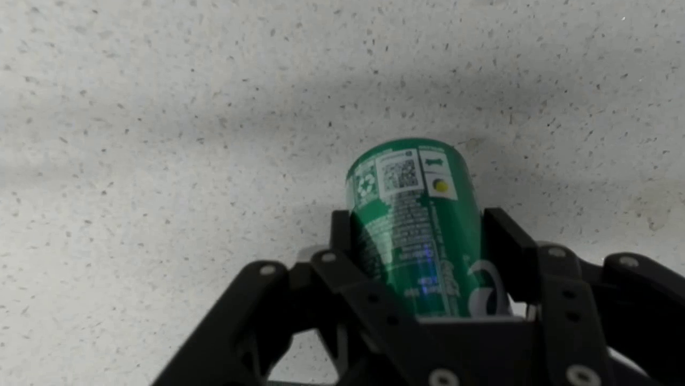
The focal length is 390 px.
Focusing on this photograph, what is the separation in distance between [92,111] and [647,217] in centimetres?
33.1

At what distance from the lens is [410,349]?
7.7 cm

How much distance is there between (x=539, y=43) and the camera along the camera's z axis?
198 mm

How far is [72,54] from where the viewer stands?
0.17 metres

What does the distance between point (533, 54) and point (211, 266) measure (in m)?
0.21

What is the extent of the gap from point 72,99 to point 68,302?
120 mm

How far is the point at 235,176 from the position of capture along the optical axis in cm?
20.5

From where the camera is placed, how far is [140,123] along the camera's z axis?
0.612ft

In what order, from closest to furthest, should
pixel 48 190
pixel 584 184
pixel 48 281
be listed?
pixel 48 190
pixel 48 281
pixel 584 184

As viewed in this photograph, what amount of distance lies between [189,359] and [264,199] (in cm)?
13.5

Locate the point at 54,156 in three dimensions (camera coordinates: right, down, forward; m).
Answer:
(-0.140, -0.015, 0.187)

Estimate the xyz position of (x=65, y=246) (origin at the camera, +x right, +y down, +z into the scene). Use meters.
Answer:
(-0.149, 0.031, 0.208)

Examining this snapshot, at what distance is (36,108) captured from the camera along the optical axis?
0.18 m

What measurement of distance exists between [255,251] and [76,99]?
0.12m

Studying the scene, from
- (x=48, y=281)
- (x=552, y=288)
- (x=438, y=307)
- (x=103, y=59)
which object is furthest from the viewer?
(x=48, y=281)

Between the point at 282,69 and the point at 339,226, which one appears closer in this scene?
the point at 339,226

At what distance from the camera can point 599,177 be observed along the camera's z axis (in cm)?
23.9

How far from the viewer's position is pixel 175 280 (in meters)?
0.23

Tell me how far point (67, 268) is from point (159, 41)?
13.6 cm

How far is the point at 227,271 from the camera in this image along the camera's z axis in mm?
230

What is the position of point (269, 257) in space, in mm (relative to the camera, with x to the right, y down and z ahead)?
(-45, 41, 230)

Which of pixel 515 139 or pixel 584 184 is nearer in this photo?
pixel 515 139

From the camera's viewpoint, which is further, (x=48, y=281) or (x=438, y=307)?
(x=48, y=281)
